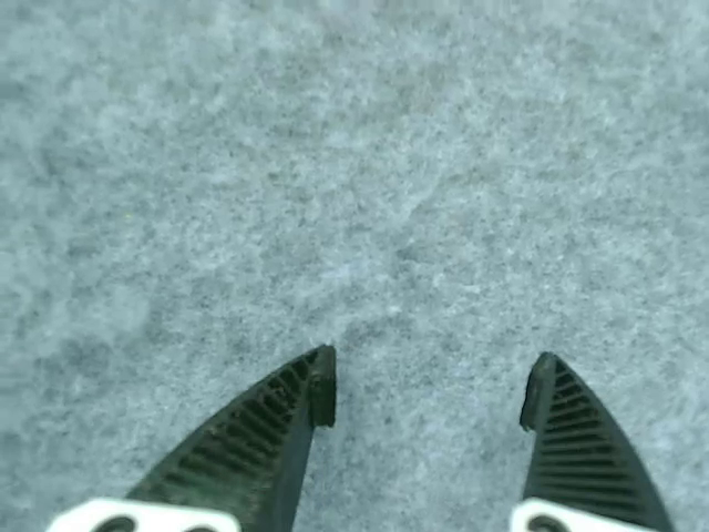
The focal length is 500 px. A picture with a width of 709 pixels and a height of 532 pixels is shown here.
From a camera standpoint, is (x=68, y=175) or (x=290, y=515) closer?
(x=290, y=515)

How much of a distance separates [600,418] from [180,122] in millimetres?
116

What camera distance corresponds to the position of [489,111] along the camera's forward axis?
0.429ft

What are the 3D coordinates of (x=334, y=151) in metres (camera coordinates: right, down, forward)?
(-0.008, -0.029, 0.128)

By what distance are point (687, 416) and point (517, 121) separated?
89 millimetres

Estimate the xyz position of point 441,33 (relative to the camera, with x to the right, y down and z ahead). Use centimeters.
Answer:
(1.9, -6.0, 13.1)

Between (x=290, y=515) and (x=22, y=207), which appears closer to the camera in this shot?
(x=290, y=515)

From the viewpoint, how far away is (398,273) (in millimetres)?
128

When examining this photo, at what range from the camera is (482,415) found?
5.04 inches

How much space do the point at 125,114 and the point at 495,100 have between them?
0.094 meters

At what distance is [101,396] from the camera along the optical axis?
122 millimetres

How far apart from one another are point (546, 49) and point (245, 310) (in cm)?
10.4

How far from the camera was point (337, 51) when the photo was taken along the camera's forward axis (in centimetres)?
12.8

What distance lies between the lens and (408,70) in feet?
0.425

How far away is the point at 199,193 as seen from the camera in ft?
0.409

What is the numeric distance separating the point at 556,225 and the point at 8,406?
0.470 feet

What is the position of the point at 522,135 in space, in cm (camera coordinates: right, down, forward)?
(4.1, -3.4, 13.1)

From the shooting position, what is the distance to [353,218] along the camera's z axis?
12.7 cm

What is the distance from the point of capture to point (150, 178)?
0.406 feet

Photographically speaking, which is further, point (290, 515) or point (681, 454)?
point (681, 454)
